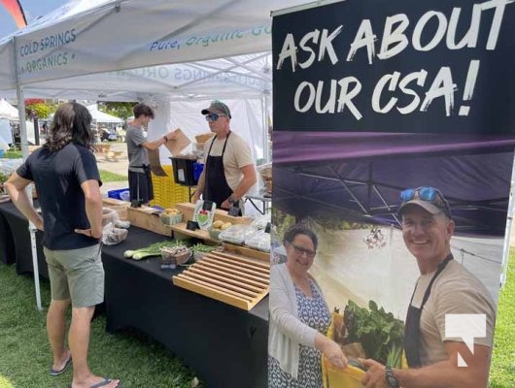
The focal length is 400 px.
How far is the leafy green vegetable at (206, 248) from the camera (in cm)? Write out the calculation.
Endpoints: (192, 246), (216, 248)
Real span ≈ 13.5 cm
Span in pixels = √((216 - 192)² + (248 - 246)²) = 24 px
Distance = focal length × real span / span in pixels = 400 × 13.5 / 24 = 225.0 cm
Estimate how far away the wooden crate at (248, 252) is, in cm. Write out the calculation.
Endpoints: (220, 245), (270, 258)
Real span ≈ 27.1 cm
Span in pixels = √((270 - 220)² + (258 - 245)²) = 52 px
Distance = focal length × real span / span in pixels = 400 × 27.1 / 52 = 208.5 cm
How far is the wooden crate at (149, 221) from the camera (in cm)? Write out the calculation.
Endpoints: (127, 213), (171, 227)
Real span ≈ 32.2 cm
Span in pixels = √((171 - 127)² + (227 - 213)²) = 46 px
Distance = focal length × real span / span in pixels = 400 × 32.2 / 46 = 280.0 cm
